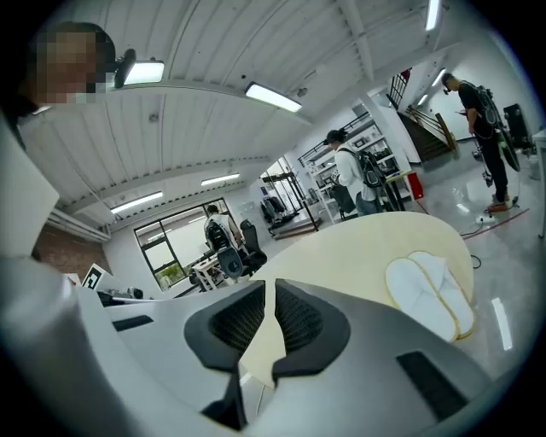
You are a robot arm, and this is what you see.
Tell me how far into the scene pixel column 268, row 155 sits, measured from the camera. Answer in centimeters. 428.3 cm
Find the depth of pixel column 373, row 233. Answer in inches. 19.6 in
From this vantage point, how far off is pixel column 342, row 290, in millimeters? 327 mm
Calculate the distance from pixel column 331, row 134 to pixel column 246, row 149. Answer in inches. 100.3 in
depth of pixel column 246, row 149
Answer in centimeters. 326.1 cm
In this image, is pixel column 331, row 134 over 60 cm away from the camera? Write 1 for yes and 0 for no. 1
